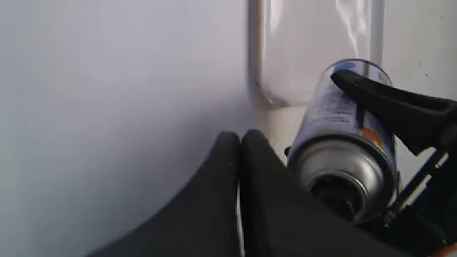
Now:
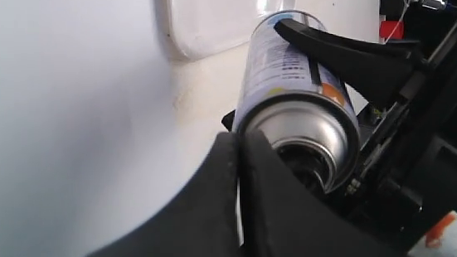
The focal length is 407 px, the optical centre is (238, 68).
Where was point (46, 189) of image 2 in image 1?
[148, 195]
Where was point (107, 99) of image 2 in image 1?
[202, 129]
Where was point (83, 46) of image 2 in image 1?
[189, 83]
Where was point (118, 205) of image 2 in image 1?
hidden
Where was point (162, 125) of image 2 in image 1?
hidden
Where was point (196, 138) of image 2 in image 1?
hidden
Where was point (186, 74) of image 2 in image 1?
[270, 119]
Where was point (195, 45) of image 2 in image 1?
[280, 94]
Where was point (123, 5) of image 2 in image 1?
[222, 54]
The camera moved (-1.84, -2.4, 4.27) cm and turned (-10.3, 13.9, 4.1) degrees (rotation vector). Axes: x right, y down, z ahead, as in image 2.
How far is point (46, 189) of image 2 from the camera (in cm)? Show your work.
In image 1: (148, 195)
Lens distortion: small
Corrected for the turn = (148, 195) rotated by (10.3, -13.9, -4.1) degrees = (50, 135)
Parallax in y = 135 − 189 = -54 px
Pixels from centre = 135 − 68 = 67 px
Depth = (focal length × move down − pixels from centre × move ahead) / parallax = (407 × (-2.4) − 67 × 4.27) / (-54) = (-976.8 − 286.09) / (-54) = -1262.89 / (-54) = 23.4 cm
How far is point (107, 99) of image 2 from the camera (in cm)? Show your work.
In image 1: (202, 129)
Lens distortion: small
Corrected for the turn = (202, 129) rotated by (10.3, -13.9, -4.1) degrees = (101, 62)
Parallax in y = 62 − 99 = -37 px
Pixels from centre = 62 − 68 = -6 px
Depth = (focal length × move down − pixels from centre × move ahead) / parallax = (407 × (-2.4) − (-6) × 4.27) / (-37) = (-976.8 − (-25.62)) / (-37) = -951.18 / (-37) = 25.7 cm
